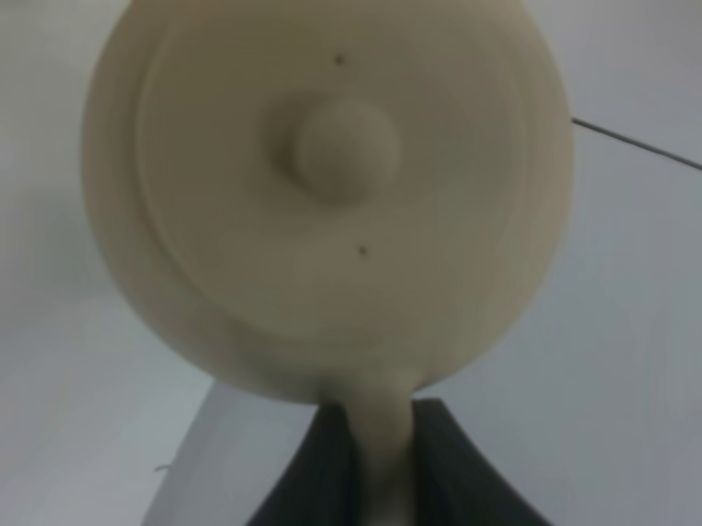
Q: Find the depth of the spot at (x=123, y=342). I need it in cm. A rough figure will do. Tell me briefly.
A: The spot at (x=123, y=342) sits 27 centimeters from the camera.
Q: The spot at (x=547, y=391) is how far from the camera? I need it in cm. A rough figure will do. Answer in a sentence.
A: In camera coordinates, the spot at (x=547, y=391) has a depth of 30 centimeters.
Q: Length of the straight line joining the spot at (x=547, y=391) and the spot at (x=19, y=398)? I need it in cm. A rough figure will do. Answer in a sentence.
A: The 3D distance between the spot at (x=547, y=391) and the spot at (x=19, y=398) comes to 22 centimeters.
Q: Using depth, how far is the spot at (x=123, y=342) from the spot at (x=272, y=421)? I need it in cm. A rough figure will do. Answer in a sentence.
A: In the real scene, the spot at (x=123, y=342) and the spot at (x=272, y=421) are separated by 12 centimeters, point to point.
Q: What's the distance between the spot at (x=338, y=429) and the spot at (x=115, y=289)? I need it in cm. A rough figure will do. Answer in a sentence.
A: The spot at (x=338, y=429) and the spot at (x=115, y=289) sit about 17 centimeters from each other.
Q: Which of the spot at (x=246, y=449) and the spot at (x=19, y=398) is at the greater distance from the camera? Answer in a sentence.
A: Given the spot at (x=246, y=449) and the spot at (x=19, y=398), the farther one from the lens is the spot at (x=246, y=449).
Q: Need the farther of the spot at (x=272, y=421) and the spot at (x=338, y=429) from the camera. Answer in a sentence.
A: Comparing the spot at (x=338, y=429) and the spot at (x=272, y=421), the more distant object is the spot at (x=272, y=421).
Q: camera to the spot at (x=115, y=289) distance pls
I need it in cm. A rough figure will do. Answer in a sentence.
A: Seen from the camera, the spot at (x=115, y=289) lies at a depth of 25 centimeters.
